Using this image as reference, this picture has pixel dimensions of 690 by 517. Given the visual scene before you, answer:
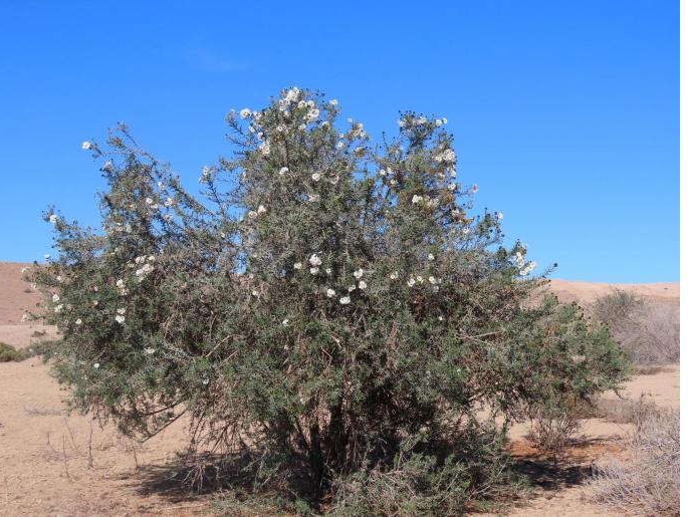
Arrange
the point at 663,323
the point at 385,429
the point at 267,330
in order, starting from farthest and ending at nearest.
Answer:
1. the point at 663,323
2. the point at 385,429
3. the point at 267,330

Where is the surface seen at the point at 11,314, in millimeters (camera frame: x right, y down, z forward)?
(-22886, 3859, 51904)

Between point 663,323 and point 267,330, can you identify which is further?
point 663,323

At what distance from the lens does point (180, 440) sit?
40.6 feet

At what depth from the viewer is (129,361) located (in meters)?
7.36

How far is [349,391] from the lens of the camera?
6.81 meters

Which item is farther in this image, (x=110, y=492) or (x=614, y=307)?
(x=614, y=307)

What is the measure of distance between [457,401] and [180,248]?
10.1ft

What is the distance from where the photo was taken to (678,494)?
731 cm

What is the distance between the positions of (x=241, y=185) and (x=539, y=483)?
513cm

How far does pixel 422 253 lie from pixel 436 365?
3.47 ft

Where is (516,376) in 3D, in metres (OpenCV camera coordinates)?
(1.63, 1.12, 7.24)

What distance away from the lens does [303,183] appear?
23.2ft

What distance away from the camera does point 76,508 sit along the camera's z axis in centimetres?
820

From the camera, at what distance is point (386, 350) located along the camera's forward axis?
6.56 m

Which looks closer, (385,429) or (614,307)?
(385,429)

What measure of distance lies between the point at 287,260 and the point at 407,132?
2070 millimetres

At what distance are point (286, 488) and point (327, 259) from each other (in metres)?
2.77

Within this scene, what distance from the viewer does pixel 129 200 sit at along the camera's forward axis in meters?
7.72

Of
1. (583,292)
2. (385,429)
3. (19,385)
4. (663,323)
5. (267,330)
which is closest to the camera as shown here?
(267,330)

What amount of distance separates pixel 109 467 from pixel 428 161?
6.31 m

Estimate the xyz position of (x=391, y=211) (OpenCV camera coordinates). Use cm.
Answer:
(44, -44, 717)

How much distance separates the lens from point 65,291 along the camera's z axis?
7.63 meters
